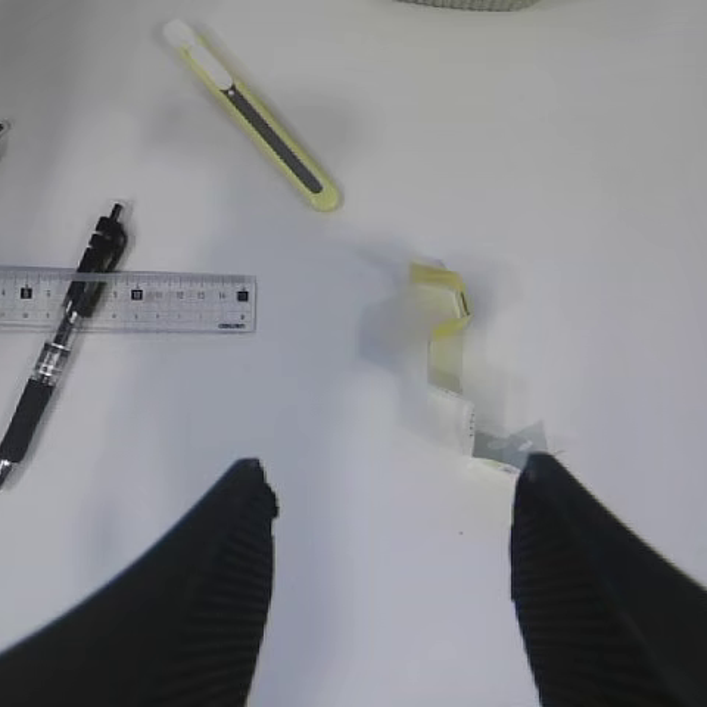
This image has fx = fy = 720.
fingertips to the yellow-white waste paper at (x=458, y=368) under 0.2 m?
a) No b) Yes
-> a
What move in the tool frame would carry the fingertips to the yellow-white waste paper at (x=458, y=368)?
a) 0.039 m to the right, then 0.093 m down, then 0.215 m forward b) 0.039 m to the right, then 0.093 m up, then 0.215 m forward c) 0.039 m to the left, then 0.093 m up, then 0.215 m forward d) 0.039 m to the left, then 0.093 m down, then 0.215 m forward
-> a
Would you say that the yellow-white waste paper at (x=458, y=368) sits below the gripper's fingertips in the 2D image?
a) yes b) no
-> b
